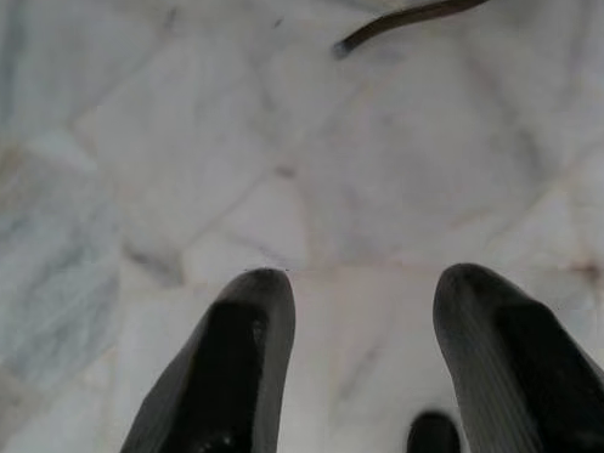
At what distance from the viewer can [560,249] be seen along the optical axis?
722 millimetres

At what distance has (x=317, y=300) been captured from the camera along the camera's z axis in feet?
2.446

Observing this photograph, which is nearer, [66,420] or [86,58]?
[66,420]

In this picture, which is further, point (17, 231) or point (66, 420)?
point (17, 231)

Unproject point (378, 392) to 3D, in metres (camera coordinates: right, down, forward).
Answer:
(0.107, 0.235, 0.680)

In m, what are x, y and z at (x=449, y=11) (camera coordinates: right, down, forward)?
(0.220, -0.321, 0.738)

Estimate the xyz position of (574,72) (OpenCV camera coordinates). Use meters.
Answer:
(0.462, -0.262, 0.822)

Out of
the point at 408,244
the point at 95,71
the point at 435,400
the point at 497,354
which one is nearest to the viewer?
the point at 497,354

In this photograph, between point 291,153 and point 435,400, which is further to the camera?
point 291,153

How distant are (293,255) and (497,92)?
442 mm

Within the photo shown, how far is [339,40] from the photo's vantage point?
2.884 ft

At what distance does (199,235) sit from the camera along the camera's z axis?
2.665ft

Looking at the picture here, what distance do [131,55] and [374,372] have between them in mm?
702

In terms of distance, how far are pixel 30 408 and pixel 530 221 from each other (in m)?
0.823

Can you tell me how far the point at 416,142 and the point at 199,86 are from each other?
39.0 centimetres

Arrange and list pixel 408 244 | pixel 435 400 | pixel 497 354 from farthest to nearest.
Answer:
pixel 408 244 → pixel 435 400 → pixel 497 354

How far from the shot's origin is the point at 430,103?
83.4 cm

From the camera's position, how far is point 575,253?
0.717 m

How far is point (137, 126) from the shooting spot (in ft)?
2.890

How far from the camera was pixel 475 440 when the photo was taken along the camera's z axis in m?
0.079

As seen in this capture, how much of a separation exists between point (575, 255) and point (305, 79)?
52.4cm

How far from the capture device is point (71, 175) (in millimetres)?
874

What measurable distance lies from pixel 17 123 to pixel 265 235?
509mm
